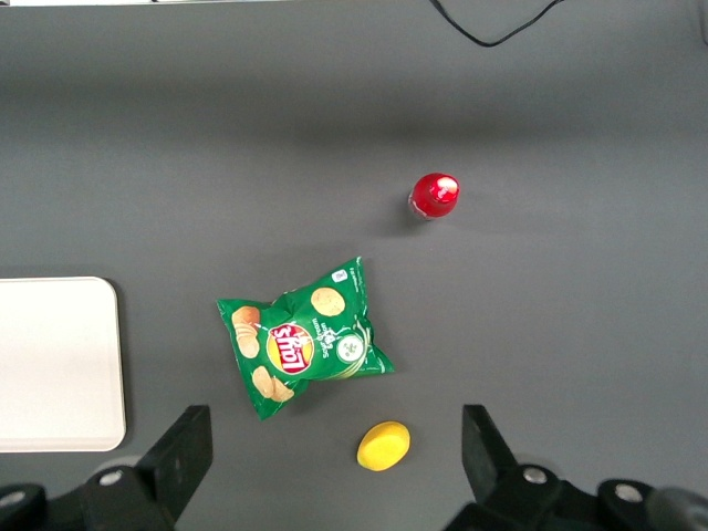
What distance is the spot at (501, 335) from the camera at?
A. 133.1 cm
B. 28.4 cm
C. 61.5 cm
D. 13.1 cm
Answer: C
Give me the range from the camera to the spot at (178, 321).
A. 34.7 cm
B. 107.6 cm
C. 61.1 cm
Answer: C
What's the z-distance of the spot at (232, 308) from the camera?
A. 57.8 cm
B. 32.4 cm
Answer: A
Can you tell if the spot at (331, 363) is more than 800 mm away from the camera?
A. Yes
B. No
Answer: B
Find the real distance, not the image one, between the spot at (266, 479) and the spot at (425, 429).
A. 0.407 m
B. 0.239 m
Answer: B
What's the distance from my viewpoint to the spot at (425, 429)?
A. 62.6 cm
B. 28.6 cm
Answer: A
